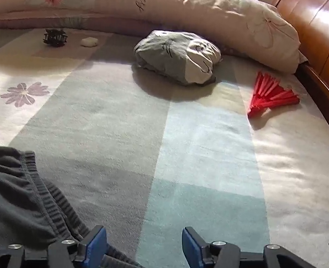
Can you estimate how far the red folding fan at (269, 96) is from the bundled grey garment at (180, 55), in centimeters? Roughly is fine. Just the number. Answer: 26
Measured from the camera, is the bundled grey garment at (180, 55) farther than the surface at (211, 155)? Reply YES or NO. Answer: YES.
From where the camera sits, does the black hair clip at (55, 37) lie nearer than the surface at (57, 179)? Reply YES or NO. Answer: NO.
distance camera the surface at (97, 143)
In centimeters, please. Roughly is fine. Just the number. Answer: 38
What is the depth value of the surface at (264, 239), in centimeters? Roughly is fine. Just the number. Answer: 29
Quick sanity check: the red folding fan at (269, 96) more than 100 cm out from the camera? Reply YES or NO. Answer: NO.
